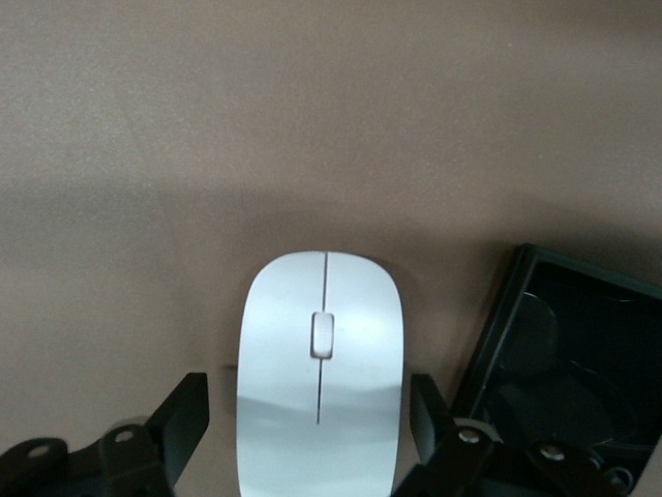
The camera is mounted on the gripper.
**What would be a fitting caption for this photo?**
A white computer mouse sits between the fingers of a black gripper on a brownish surface.

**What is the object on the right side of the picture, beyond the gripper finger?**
It is a black, open-topped tray or box with straight edges.

**What's the distance from my viewpoint to pixel (416, 106), in centimetres? Number only.**
14.4

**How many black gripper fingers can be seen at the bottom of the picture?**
There are two black gripper fingers.

**Determine whether the mouse seen at (320, 368) is located at a distance greater than 27 cm from the camera. (yes/no)**
no

